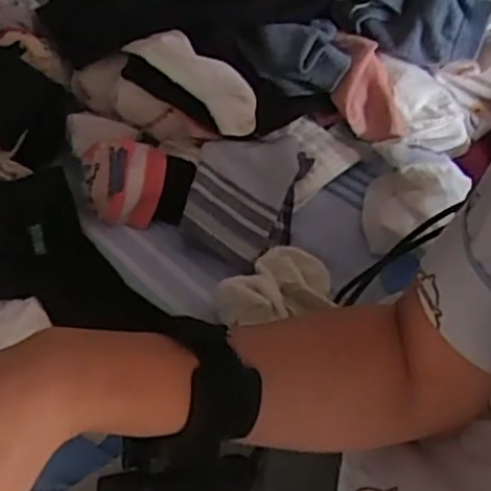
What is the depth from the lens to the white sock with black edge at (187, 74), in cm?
57.9
